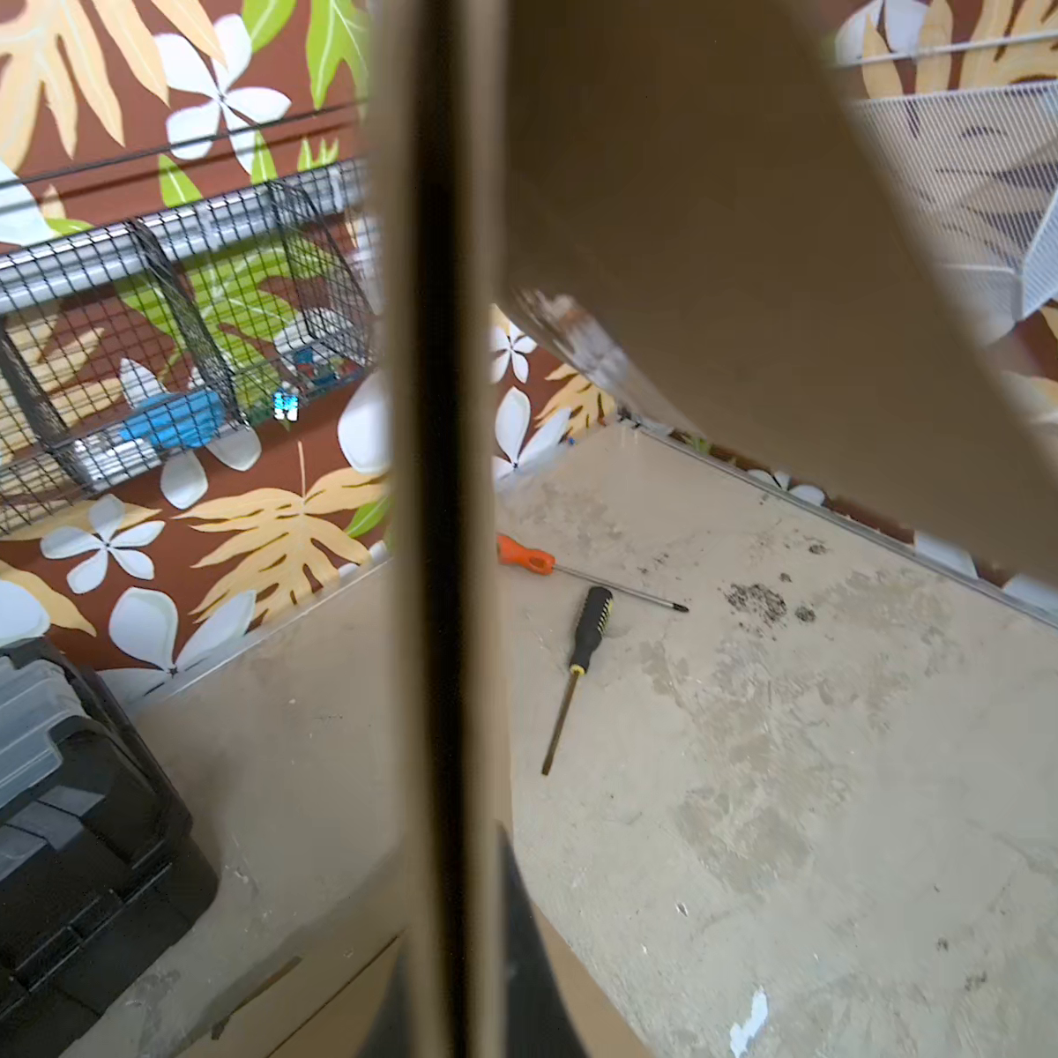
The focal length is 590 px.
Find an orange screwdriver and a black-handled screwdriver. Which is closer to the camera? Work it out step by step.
Orange screwdriver: at (519, 556), depth: about 67.7 cm
Black-handled screwdriver: at (596, 611), depth: about 59.6 cm
Depths: 59.6 < 67.7
Closer: black-handled screwdriver
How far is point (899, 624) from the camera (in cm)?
56.9
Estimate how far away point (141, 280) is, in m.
0.488
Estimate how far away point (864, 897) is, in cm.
40.9
